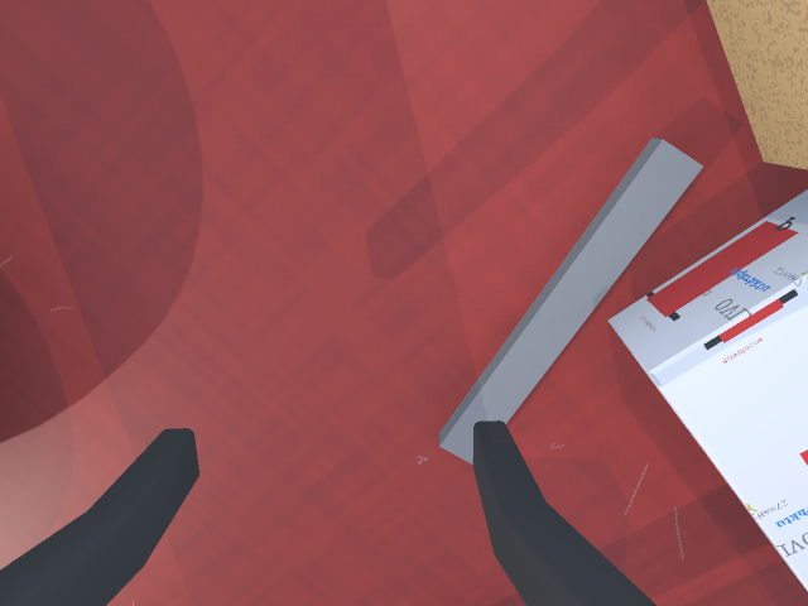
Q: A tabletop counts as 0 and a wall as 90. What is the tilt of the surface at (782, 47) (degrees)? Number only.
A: 90
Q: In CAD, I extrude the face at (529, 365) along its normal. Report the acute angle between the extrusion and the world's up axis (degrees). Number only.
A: 0
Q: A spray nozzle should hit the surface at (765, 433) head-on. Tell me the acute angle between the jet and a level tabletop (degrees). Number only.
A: 90
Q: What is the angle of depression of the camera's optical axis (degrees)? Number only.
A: 70
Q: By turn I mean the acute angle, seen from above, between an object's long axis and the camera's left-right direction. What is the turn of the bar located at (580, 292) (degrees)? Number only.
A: 59
